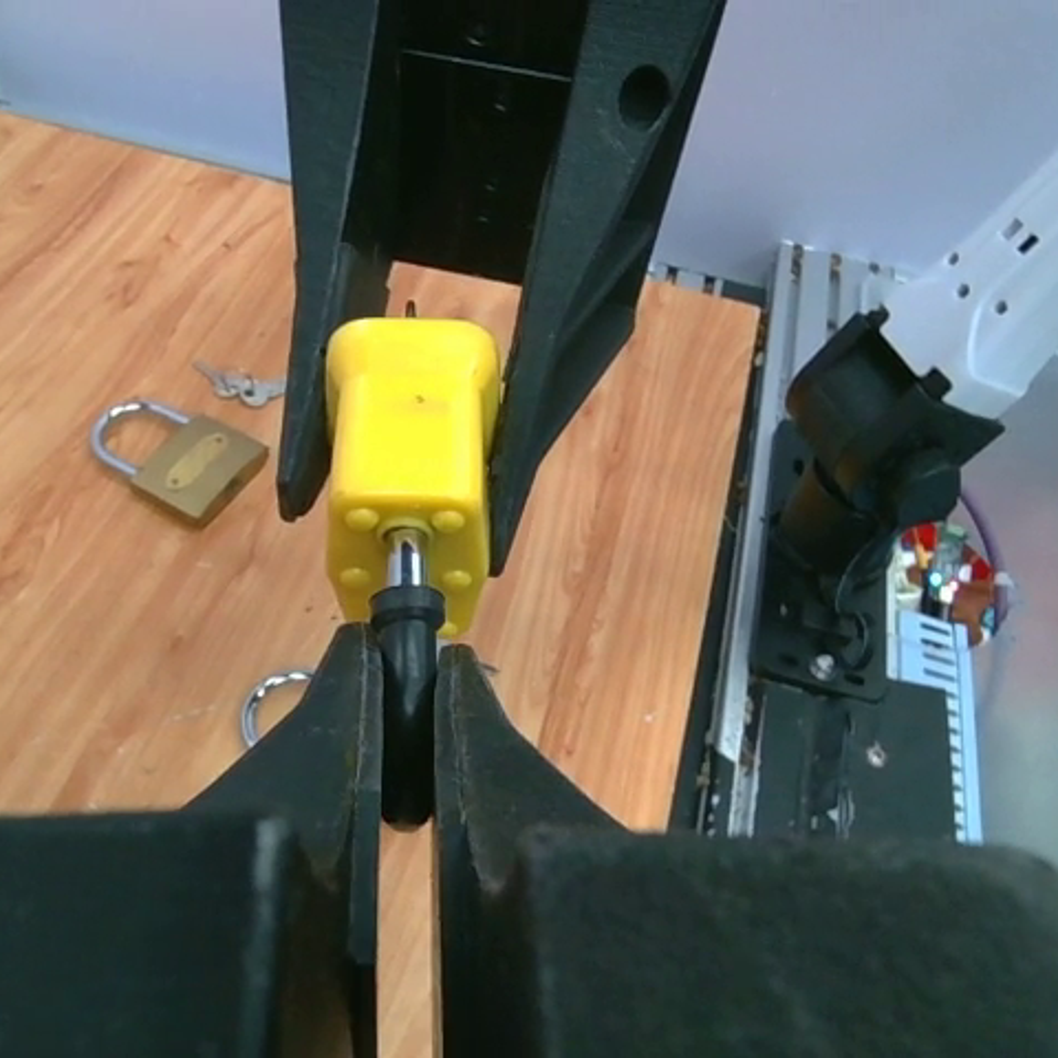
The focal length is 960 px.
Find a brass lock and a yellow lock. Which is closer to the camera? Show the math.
Brass lock: pixel (208, 461), depth ≈ 54.8 cm
Yellow lock: pixel (415, 369), depth ≈ 15.1 cm
Compare the depths: 15.1 < 54.8
Closer to the camera: yellow lock
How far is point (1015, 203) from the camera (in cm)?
40.3
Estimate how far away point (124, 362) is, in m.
0.616
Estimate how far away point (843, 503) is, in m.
0.494
